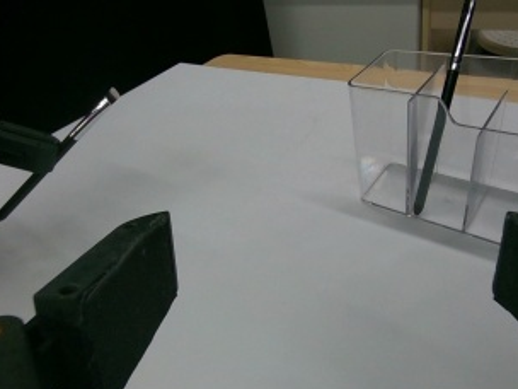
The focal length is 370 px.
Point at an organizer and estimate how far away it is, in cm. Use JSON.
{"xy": [513, 115], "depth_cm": 24.1}
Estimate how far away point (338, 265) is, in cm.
25.8
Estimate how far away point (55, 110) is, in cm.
118.4
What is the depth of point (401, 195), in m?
0.270
